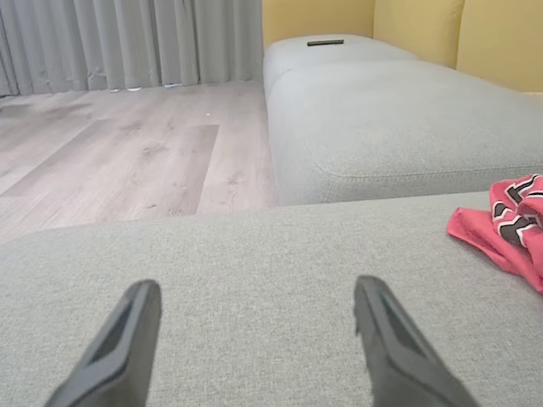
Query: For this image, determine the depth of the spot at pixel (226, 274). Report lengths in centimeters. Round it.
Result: Roughly 38 centimeters from the viewpoint.
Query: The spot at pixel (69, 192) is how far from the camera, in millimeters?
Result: Roughly 1701 millimeters.
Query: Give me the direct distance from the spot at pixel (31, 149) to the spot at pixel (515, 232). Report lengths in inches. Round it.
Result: 92 inches or so.
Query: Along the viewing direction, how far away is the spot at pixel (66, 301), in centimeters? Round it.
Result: 37 centimeters, roughly.
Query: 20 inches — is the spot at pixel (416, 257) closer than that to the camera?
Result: Yes.
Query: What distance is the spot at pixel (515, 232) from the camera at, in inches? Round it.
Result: 14 inches.
